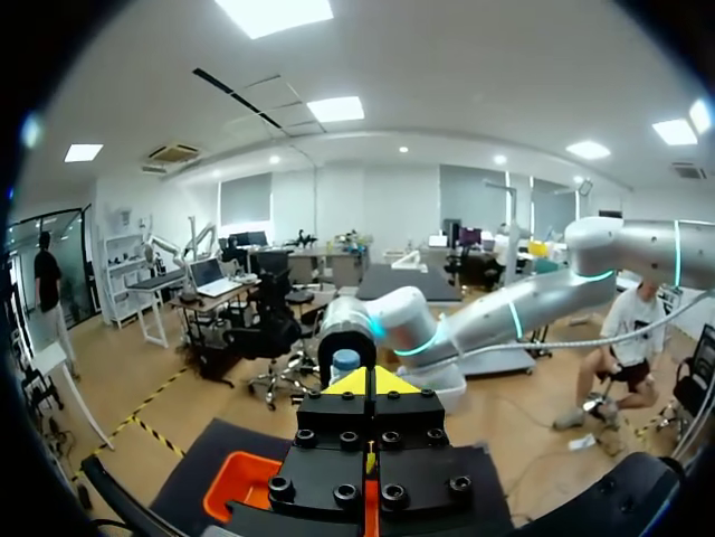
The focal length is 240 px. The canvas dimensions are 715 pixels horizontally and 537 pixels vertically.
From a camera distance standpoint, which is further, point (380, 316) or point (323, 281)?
point (323, 281)

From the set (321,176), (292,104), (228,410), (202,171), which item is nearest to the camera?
(228,410)

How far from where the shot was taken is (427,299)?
4.808ft

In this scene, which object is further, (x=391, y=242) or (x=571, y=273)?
(x=391, y=242)

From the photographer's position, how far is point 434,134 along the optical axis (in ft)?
9.355

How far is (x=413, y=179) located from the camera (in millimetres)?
4568

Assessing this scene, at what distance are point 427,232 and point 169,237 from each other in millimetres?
5543

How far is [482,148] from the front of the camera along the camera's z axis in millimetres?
3064

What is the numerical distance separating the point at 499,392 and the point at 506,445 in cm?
55.5

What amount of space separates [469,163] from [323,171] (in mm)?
3065

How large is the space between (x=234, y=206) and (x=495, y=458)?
6454 mm

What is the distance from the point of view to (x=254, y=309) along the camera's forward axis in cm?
262.9

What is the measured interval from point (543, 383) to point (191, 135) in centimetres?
482.8

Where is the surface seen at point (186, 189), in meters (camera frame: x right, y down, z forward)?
(-4.212, -2.080, 3.962)

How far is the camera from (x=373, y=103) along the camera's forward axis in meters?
2.156

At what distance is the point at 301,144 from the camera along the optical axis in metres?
3.154

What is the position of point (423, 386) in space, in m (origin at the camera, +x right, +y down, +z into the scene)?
(0.380, 0.736, 1.495)

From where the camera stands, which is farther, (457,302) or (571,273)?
(457,302)

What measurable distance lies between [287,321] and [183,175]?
4.070 metres

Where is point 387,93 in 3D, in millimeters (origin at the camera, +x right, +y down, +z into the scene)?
(189, -1943, 1907)

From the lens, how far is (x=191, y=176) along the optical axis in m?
3.479

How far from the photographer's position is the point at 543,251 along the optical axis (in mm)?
3137

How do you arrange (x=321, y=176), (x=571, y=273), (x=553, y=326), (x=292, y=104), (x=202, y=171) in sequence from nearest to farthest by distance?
(x=571, y=273) < (x=292, y=104) < (x=553, y=326) < (x=202, y=171) < (x=321, y=176)
